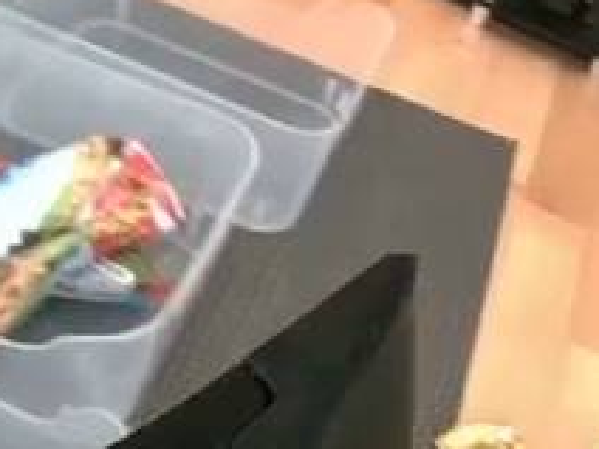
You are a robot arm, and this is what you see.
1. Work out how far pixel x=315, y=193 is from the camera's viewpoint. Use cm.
53.9 cm.
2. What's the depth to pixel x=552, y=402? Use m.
0.473 m or so.
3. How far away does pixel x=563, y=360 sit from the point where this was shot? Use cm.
Around 49.4 cm.
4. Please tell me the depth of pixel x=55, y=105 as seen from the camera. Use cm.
The depth is 48.2 cm.
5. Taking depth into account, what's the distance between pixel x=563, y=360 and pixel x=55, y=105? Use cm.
roughly 29.9 cm
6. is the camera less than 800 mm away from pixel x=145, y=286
Yes.
